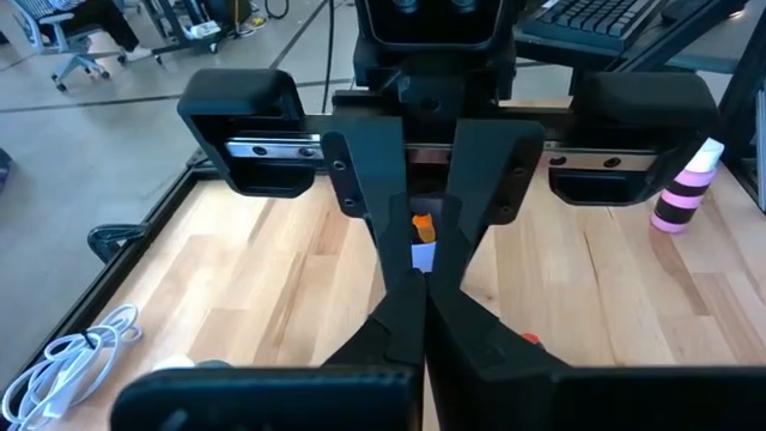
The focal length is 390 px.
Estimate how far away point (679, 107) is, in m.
0.121
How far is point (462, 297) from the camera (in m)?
0.086
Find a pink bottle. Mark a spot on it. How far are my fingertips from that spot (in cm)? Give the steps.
Where the fingertips would meet: at (422, 287), depth ~ 11.0 cm
Pink bottle: at (679, 201), depth ~ 37.3 cm
Forward = object depth - fingertip depth = 37.3 - 11.0 = 26.3 cm
Right of the fingertips ~ 27.5 cm
Down from the fingertips ~ -3.6 cm
Total distance = sqrt(forward**2 + right**2 + down**2) = sqrt(26.3**2 + 27.5**2 + (-3.6)**2) = 38.2 cm
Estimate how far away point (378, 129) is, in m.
0.131
